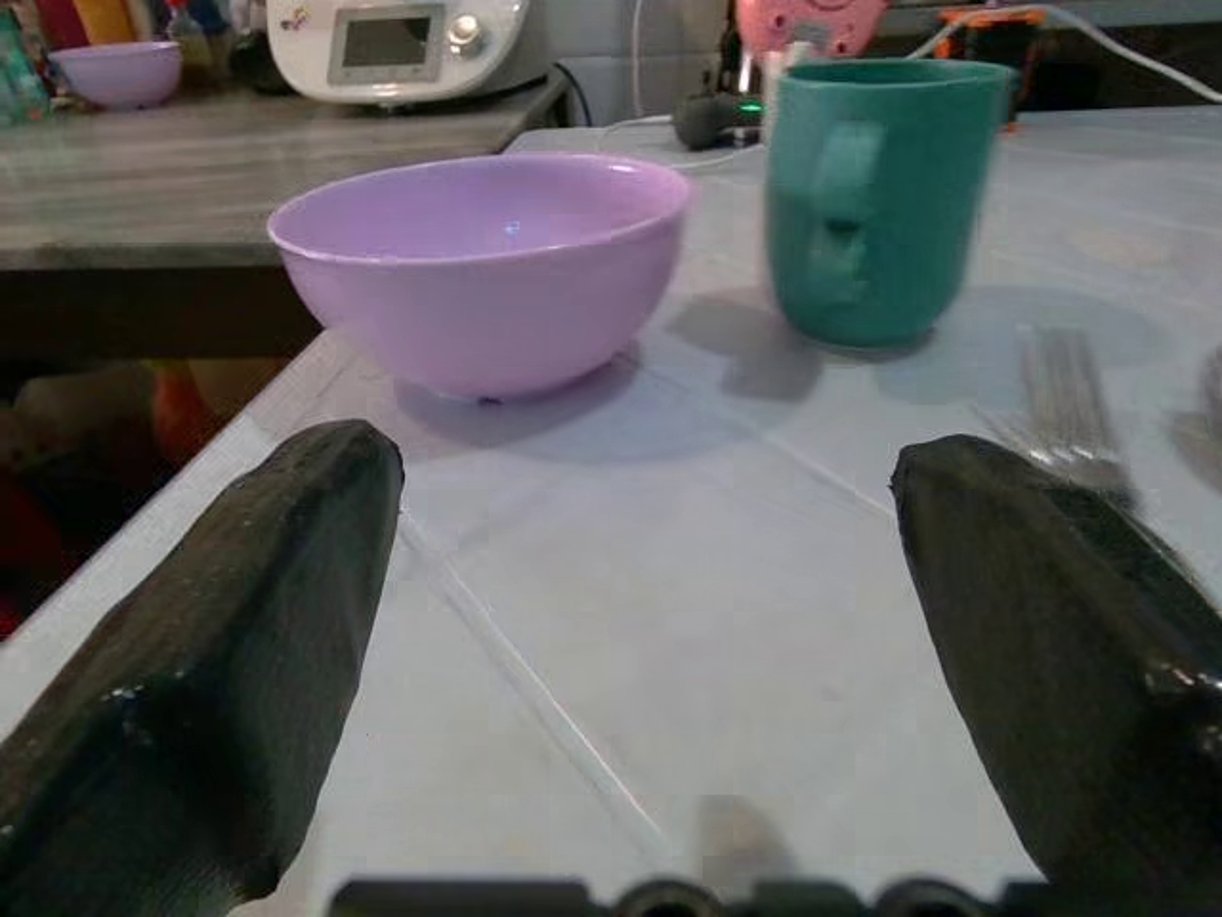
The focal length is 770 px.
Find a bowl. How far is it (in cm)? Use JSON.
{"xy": [485, 276], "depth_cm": 21.7}
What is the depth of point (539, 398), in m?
0.28
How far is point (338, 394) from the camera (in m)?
0.29
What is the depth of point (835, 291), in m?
0.26
